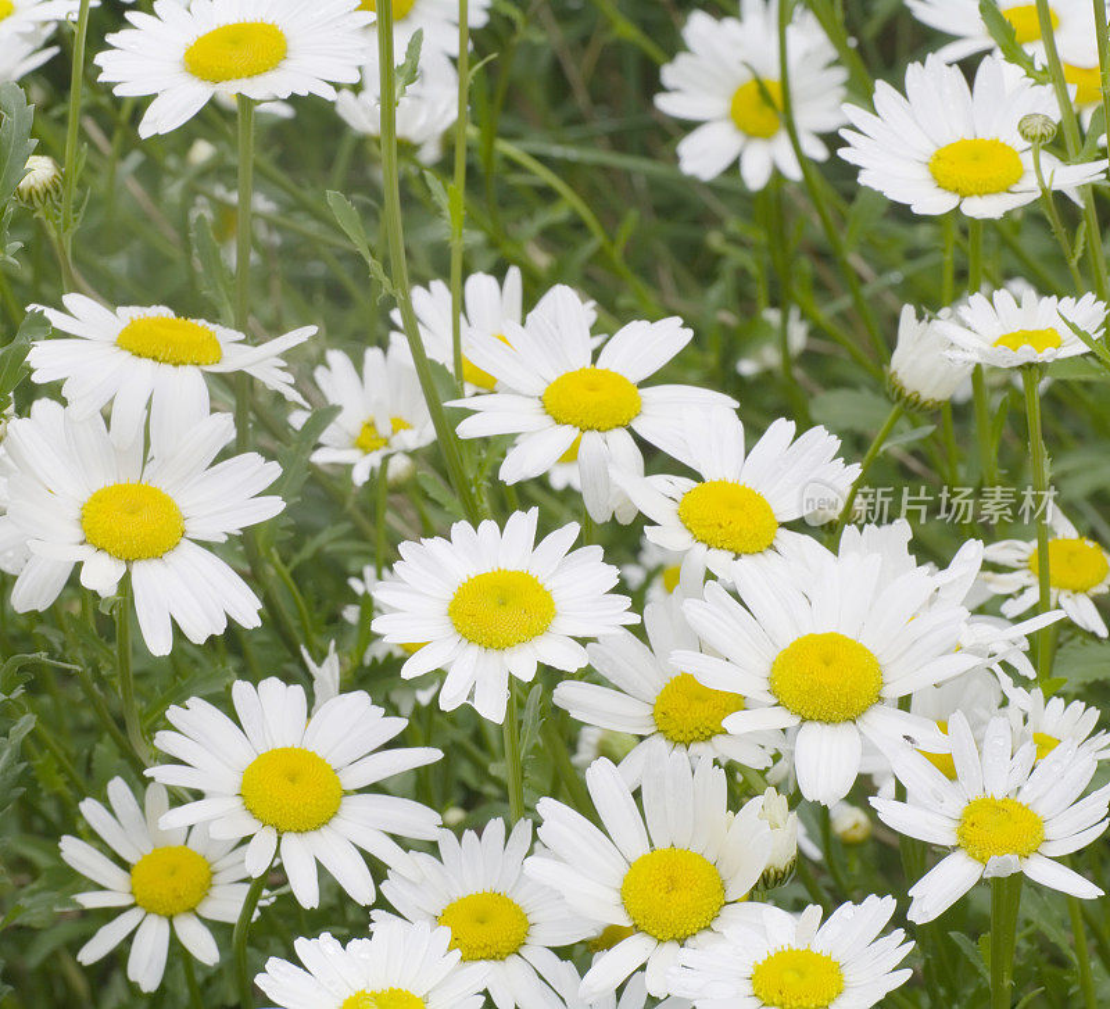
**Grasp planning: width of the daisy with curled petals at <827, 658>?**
The physical width of the daisy with curled petals at <827, 658> comes out to 2.0 inches.

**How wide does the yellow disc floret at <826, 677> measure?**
The estimated width of the yellow disc floret at <826, 677> is 0.7 inches.

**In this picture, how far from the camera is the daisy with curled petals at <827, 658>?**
From the lens, the daisy with curled petals at <827, 658> is about 15.4 inches away.

